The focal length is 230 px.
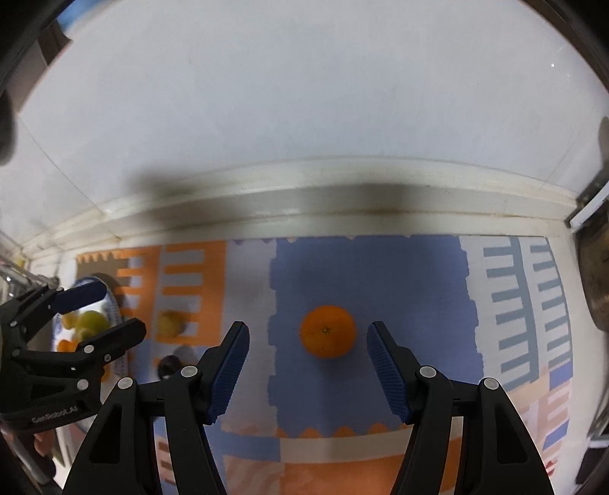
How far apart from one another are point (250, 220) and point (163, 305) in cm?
13.0

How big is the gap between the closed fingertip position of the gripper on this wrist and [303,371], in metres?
0.072

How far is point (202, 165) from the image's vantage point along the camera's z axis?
18.5cm

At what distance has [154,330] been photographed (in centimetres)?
19.8

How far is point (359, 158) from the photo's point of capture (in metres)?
0.186

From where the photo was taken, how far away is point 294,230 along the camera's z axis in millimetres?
228

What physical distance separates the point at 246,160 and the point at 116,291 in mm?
227

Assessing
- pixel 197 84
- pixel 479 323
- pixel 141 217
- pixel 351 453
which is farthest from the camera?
pixel 141 217

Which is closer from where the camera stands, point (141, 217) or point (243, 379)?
point (243, 379)

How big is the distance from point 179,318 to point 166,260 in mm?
70

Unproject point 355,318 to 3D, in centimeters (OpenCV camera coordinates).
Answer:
(4.0, 4.7, 19.2)

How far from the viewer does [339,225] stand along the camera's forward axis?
0.745 feet

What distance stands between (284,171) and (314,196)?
0.036 m

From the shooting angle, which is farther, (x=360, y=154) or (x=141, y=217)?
(x=141, y=217)

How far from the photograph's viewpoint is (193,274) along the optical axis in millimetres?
217

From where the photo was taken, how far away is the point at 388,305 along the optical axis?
0.633ft

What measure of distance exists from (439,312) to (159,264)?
0.291 meters

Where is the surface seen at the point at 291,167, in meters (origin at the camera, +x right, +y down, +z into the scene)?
(-0.015, -0.082, 0.193)

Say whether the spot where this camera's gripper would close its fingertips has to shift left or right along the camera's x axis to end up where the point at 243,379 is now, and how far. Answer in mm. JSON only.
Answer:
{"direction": "left", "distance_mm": 56}

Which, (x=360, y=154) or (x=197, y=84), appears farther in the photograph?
(x=360, y=154)

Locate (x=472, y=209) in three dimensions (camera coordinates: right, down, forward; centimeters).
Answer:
(18.9, -6.1, 21.6)

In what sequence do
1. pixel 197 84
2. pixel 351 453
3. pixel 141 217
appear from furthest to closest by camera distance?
pixel 141 217, pixel 351 453, pixel 197 84

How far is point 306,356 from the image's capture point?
182 mm

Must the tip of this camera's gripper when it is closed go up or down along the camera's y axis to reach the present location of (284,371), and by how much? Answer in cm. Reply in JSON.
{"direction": "down", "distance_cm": 5.3}

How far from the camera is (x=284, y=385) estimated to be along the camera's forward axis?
0.571 feet

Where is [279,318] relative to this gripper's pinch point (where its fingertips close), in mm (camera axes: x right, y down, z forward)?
(-26, 12, 68)

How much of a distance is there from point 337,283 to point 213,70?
0.194 meters
